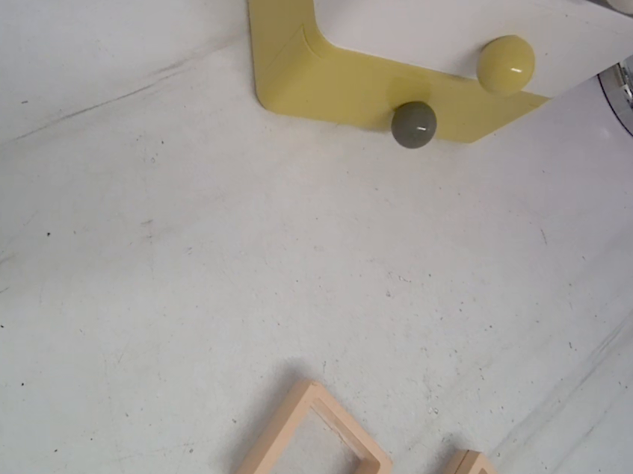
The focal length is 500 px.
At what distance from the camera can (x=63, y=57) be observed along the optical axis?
0.844 ft

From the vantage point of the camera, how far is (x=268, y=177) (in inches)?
12.48

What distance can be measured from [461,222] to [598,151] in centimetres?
22.7

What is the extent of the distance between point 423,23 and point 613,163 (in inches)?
15.13

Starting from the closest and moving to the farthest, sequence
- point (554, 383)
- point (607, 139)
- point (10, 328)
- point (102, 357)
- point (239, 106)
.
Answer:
point (10, 328) < point (102, 357) < point (239, 106) < point (554, 383) < point (607, 139)

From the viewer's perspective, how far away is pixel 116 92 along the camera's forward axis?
0.271 m

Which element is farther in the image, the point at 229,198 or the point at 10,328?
the point at 229,198

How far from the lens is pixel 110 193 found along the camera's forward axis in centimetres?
25.6

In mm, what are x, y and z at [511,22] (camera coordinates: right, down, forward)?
(95, -101, 276)

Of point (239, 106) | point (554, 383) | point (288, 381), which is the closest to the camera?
point (288, 381)

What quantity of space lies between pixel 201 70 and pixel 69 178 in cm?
10.7

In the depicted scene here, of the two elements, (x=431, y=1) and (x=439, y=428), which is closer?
(x=431, y=1)

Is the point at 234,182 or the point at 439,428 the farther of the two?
the point at 439,428

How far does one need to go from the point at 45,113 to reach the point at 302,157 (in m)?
0.159

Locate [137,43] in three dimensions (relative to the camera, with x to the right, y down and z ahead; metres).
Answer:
(-0.106, -0.106, 0.285)

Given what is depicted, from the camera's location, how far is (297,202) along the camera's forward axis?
32.6 centimetres

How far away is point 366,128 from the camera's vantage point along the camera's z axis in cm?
37.5

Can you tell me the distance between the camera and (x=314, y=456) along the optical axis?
29.1 cm

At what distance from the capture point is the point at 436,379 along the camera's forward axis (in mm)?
358

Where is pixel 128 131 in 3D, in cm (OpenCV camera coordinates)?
(-10.6, -5.5, 26.9)

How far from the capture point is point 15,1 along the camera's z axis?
249mm

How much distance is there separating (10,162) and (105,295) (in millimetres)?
78

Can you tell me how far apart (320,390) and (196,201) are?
124 mm
